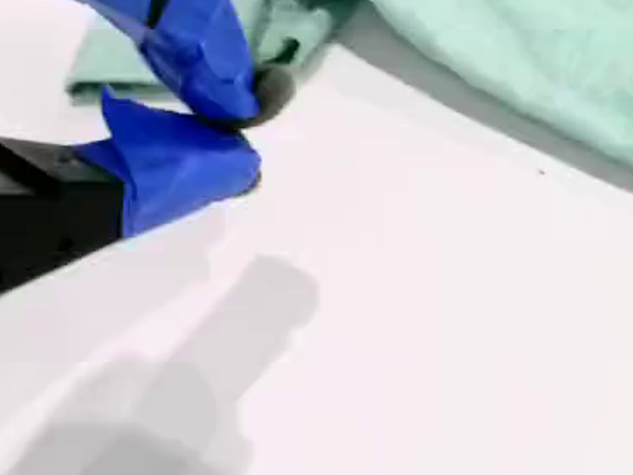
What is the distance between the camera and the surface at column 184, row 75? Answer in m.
0.093 m
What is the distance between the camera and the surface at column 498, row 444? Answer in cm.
12.3 cm
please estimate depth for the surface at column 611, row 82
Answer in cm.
13.6 cm
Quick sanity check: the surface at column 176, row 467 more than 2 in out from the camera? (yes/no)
yes
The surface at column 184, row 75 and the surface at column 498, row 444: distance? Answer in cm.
8.3 cm
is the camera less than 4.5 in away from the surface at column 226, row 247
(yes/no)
no
